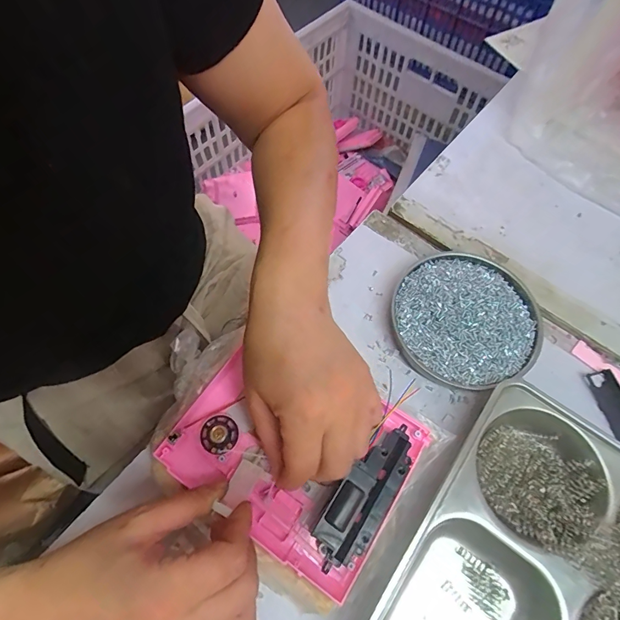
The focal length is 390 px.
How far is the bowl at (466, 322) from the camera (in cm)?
37.0
